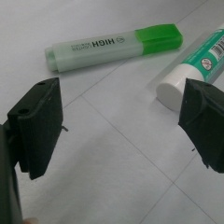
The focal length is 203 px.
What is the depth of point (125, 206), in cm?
12.4
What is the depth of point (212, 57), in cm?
15.3
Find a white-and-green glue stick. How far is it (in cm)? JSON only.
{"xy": [201, 65], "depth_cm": 14.8}
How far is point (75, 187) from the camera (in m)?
0.128
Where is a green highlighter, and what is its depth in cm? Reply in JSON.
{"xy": [113, 48], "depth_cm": 17.0}
